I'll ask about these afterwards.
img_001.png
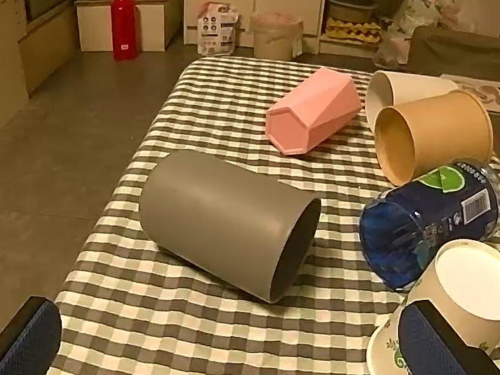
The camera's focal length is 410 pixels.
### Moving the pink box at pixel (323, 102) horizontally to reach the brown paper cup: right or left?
right

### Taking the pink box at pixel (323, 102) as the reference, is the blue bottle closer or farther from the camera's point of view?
closer

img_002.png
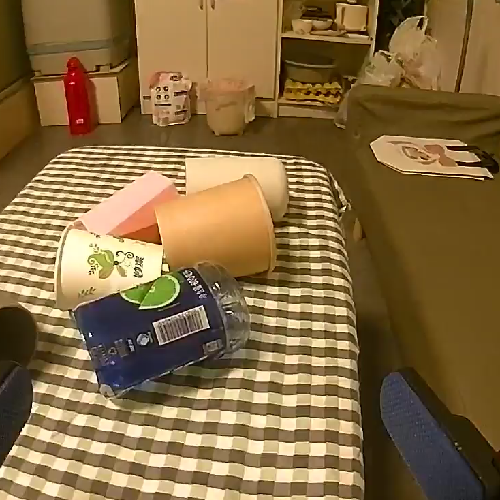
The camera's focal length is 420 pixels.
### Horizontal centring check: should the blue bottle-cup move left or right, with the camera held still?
right

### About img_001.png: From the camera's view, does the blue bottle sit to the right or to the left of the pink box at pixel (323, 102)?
right

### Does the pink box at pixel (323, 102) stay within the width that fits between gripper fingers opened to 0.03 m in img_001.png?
nope

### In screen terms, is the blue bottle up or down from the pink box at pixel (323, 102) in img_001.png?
down

